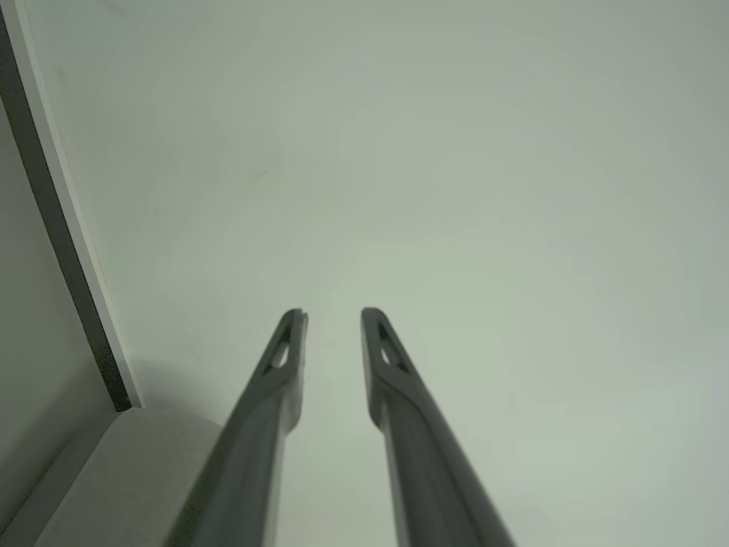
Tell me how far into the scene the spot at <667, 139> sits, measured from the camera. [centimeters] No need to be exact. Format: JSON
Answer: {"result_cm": 55}
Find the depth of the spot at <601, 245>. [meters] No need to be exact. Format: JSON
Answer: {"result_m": 0.63}
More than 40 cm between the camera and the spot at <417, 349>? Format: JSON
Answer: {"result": true}
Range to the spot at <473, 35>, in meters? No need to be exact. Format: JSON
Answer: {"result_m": 0.48}
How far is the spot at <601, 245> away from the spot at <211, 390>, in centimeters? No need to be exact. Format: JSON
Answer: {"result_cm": 78}
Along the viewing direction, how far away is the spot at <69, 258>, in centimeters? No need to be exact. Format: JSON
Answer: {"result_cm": 58}
